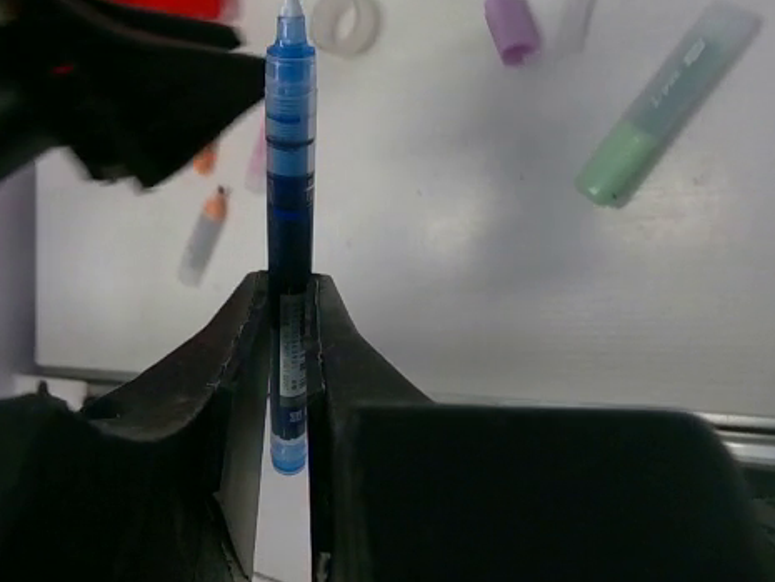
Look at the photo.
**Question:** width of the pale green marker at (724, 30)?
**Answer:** 1.0 in

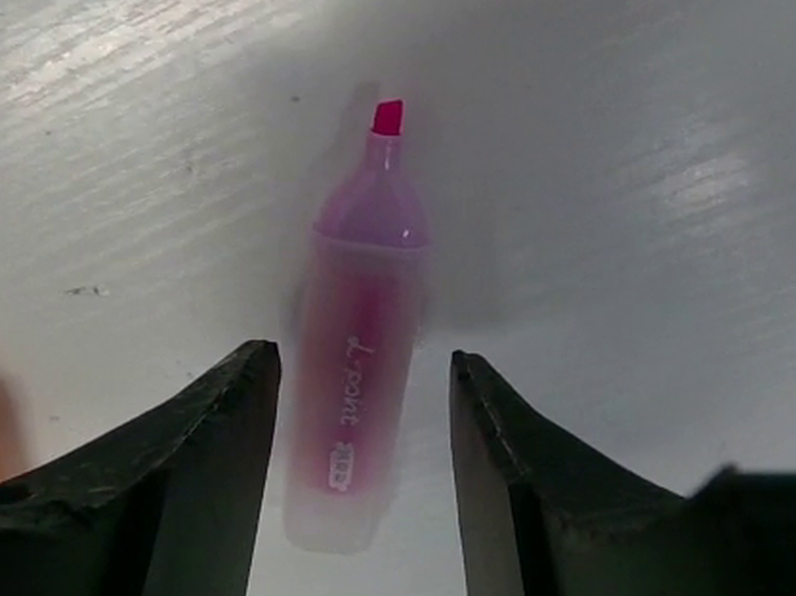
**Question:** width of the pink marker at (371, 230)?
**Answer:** 0.9 in

